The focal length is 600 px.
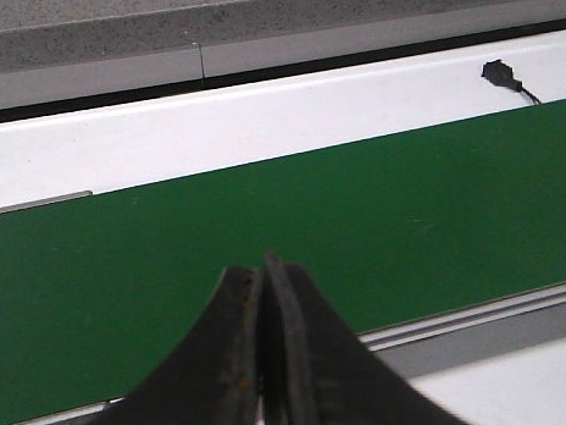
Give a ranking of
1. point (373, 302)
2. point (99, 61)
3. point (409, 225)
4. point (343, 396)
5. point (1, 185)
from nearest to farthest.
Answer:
point (343, 396), point (373, 302), point (409, 225), point (1, 185), point (99, 61)

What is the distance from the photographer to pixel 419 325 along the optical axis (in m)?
0.347

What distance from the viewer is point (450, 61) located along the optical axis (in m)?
0.622

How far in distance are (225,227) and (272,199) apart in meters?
0.039

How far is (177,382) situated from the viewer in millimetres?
76

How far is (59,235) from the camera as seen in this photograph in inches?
15.26

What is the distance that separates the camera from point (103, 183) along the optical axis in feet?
1.677

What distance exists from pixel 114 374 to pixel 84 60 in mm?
323

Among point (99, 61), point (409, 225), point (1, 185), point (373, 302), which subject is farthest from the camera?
point (99, 61)

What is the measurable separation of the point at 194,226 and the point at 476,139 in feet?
0.706

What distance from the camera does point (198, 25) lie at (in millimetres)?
535

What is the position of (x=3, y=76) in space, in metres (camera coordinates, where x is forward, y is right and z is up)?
(0.531, -0.255, 0.124)

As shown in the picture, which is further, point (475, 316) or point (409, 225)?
point (409, 225)

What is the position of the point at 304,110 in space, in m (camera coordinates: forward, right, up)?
(0.572, 0.021, 0.098)

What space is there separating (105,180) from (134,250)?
0.156 m

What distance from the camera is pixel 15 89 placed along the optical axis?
1.793 ft

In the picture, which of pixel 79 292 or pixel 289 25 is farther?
pixel 289 25

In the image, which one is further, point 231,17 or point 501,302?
point 231,17

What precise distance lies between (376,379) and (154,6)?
19.78 inches

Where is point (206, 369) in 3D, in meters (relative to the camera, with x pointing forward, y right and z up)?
(0.080, -0.010, -0.020)

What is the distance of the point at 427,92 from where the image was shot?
1.938 ft

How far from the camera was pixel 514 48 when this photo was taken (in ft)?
2.093

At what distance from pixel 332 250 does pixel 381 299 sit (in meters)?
0.044
